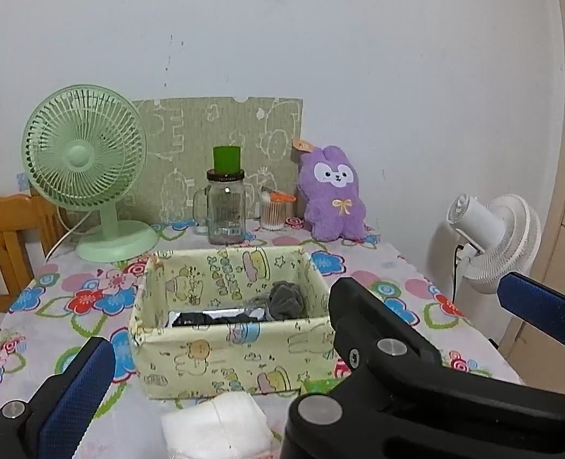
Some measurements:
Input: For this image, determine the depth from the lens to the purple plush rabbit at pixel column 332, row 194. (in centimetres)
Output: I'd say 67.3 centimetres.
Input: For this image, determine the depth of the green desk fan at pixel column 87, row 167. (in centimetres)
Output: I'd say 43.6 centimetres.
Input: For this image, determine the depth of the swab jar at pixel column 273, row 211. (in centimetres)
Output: I'd say 69.9 centimetres.
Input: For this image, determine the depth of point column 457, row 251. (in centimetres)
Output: I'd say 79.3 centimetres.
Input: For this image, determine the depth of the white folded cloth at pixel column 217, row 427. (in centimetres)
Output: I'd say 24.1 centimetres.
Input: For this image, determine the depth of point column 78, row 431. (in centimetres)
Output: I'd say 6.9 centimetres.
